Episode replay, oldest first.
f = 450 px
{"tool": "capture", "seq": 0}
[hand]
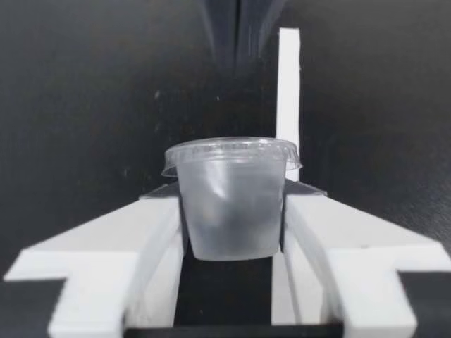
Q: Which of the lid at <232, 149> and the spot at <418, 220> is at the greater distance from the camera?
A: The spot at <418, 220>.
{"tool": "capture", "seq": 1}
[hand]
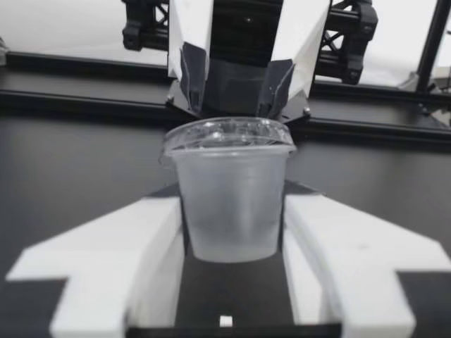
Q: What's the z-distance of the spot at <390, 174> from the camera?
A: 53.3 cm.
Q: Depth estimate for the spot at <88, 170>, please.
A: 48.3 cm.
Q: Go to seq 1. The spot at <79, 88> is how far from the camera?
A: 66.8 cm.
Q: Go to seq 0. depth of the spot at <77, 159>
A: 16.6 cm.
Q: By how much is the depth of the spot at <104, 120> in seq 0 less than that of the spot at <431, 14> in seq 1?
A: 58.9 cm.
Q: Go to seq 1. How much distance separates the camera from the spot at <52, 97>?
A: 59.1 cm.
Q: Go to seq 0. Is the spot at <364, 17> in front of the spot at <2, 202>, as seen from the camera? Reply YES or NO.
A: NO.
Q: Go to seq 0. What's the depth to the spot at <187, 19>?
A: 19.4 cm.
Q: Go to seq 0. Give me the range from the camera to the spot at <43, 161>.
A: 16.5 cm.
